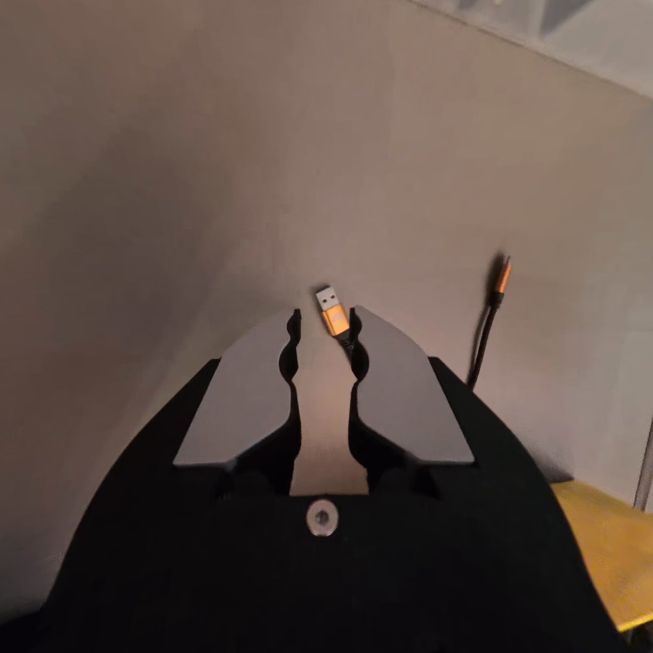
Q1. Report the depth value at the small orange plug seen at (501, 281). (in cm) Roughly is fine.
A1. 20 cm

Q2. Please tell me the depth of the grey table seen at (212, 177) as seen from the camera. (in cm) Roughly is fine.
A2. 15 cm

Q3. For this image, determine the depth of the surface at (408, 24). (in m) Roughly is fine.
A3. 0.17 m

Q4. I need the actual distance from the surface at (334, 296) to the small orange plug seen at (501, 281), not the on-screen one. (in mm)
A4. 127 mm

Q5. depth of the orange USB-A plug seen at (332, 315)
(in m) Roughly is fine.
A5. 0.17 m

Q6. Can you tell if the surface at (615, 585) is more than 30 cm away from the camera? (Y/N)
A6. N

